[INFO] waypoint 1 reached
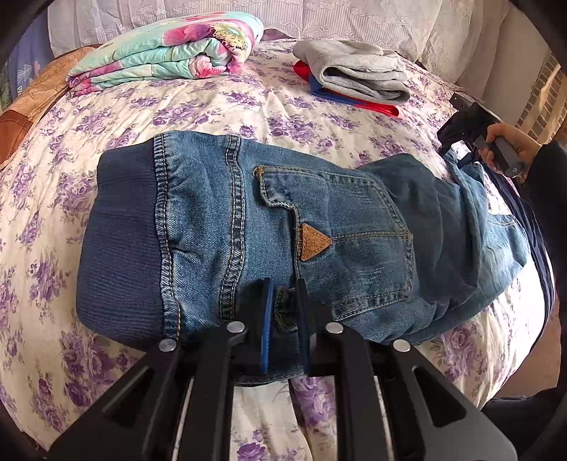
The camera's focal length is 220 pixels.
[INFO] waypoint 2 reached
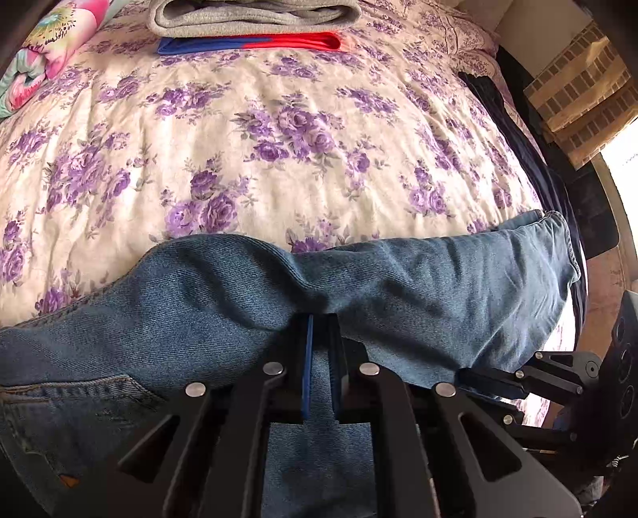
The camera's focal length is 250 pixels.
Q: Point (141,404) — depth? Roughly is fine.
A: 7 cm
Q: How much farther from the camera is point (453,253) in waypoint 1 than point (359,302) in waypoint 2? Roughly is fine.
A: 6 cm
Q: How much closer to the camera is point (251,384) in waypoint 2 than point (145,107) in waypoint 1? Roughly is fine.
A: 16 cm
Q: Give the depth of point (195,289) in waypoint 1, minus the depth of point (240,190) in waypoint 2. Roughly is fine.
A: -3 cm
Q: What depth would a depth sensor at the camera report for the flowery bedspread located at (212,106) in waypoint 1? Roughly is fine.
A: 23 cm
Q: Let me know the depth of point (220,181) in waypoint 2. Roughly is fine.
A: 13 cm
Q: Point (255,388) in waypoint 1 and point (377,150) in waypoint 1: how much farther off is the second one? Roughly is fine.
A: 18 cm
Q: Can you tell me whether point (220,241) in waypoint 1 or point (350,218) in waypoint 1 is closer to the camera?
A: point (220,241) in waypoint 1
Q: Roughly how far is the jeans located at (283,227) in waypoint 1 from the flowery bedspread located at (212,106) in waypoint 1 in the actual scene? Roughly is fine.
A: 21 cm
